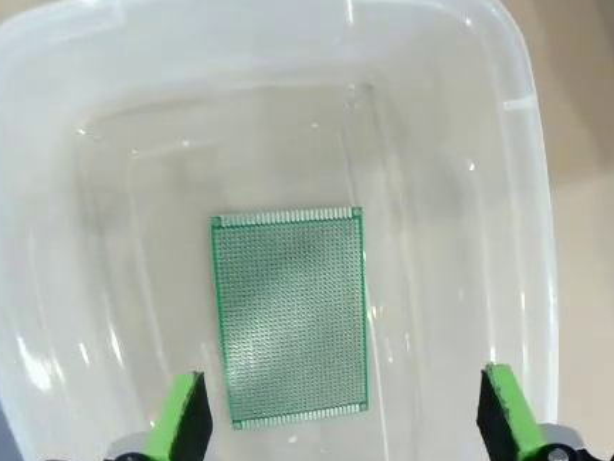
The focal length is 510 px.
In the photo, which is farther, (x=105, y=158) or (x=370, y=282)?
(x=370, y=282)

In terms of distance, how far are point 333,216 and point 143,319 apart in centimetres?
11.5

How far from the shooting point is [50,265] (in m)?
0.215

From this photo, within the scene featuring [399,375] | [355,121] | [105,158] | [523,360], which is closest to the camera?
[523,360]

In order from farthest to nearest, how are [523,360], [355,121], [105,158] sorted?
[355,121]
[105,158]
[523,360]

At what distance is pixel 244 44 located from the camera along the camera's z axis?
0.653 ft

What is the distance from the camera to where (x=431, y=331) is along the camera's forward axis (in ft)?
0.934

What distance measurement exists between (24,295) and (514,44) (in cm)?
20.2

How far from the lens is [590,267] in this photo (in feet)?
1.049

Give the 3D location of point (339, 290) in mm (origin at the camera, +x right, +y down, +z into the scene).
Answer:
(18, 33, 279)

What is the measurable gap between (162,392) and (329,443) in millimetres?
105

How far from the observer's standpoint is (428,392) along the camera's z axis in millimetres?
294

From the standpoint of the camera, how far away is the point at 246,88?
24.6 cm

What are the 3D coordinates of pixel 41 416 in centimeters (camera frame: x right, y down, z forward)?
(-9.6, 6.6, 15.8)

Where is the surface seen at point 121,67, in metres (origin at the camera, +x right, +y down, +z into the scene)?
(-0.076, -0.066, 0.192)

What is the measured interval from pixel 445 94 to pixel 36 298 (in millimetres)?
189

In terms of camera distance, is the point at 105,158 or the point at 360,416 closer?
the point at 105,158

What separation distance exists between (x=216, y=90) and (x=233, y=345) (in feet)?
0.438

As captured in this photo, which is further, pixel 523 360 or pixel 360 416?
pixel 360 416

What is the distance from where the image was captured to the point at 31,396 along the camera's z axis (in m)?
0.156

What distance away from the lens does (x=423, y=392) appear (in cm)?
29.5

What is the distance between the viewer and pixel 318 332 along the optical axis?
0.280 m

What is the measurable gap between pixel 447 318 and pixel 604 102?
0.190 meters
